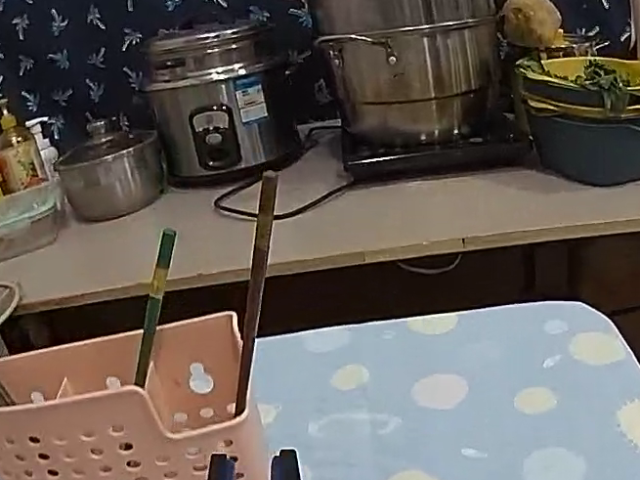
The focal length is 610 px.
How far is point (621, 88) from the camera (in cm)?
59.8
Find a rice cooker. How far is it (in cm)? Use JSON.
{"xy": [215, 80], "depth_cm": 89.3}
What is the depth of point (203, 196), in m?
0.97
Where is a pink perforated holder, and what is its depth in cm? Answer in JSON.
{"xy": [96, 459], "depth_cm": 35.3}
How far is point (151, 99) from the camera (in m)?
0.95
